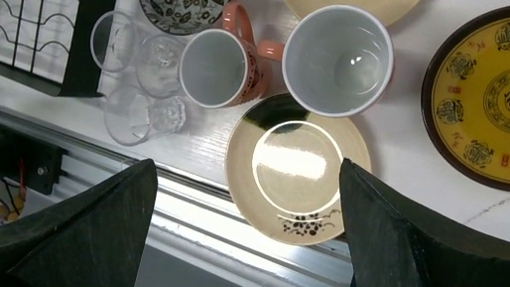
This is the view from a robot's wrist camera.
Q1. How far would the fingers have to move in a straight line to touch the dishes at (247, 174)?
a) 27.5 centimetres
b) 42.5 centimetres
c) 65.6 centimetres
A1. a)

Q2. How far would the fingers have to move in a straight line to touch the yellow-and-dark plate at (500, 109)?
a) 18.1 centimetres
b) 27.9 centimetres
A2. b)

